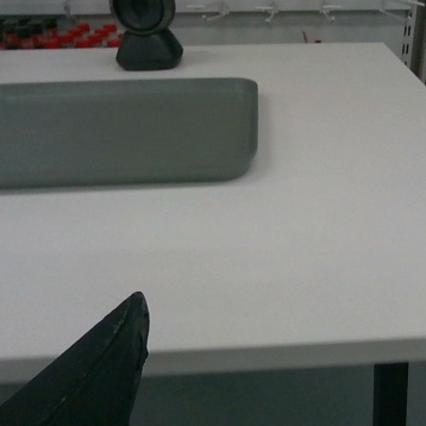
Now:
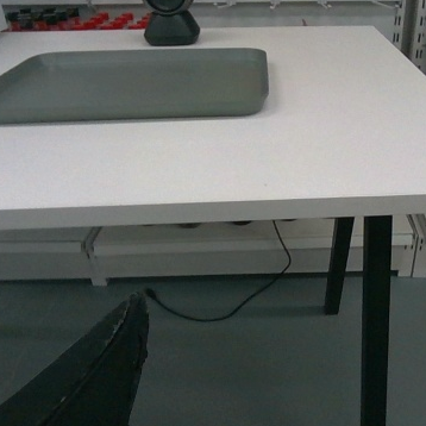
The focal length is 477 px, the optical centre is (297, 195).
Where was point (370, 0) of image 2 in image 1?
[378, 9]
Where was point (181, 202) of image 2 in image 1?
hidden
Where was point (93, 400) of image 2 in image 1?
on the gripper
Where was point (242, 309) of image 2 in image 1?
hidden
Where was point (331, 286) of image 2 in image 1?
hidden
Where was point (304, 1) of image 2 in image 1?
[304, 10]
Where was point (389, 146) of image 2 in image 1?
[420, 236]
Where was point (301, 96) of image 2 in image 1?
[301, 148]
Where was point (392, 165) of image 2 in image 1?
out of view
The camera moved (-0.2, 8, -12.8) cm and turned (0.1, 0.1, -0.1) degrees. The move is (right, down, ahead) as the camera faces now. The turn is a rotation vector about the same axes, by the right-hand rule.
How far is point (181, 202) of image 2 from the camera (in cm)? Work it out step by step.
Same point in image 1: hidden, so can't triangulate
Depth ≈ 38.4 cm
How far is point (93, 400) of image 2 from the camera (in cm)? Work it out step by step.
Same point in image 1: it moves with the camera, so can't triangulate
Depth ≈ 7.6 cm
